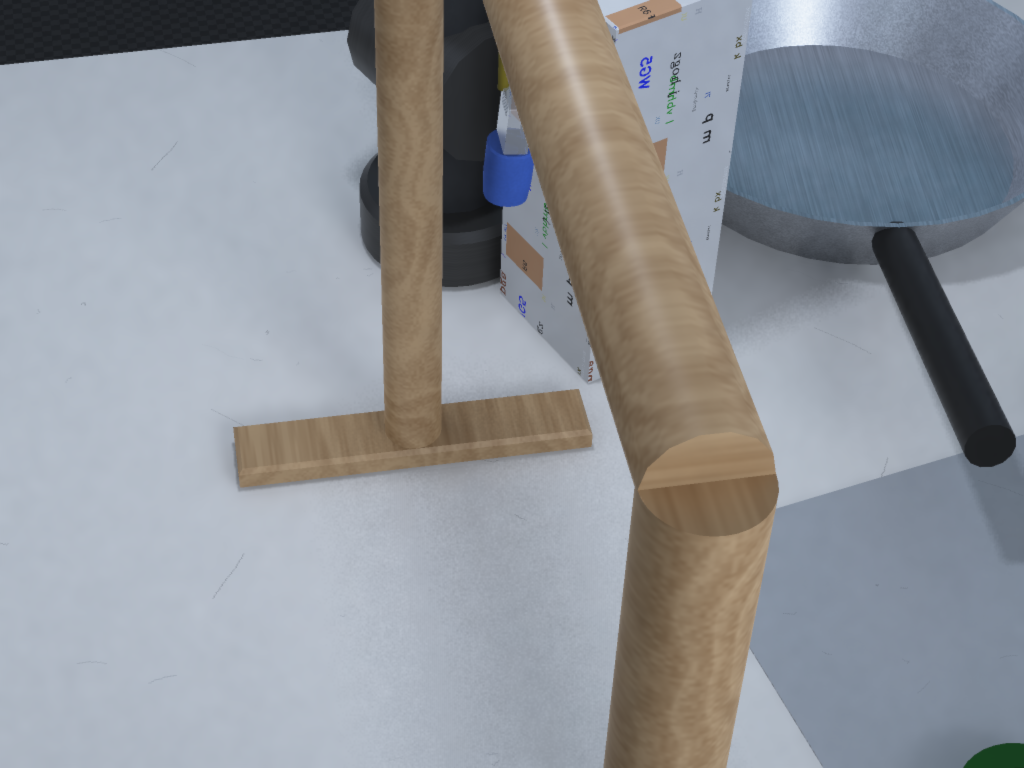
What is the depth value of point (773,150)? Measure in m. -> 1.025m.
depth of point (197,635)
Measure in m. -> 0.786m.
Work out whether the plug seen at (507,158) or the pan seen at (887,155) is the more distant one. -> The pan.
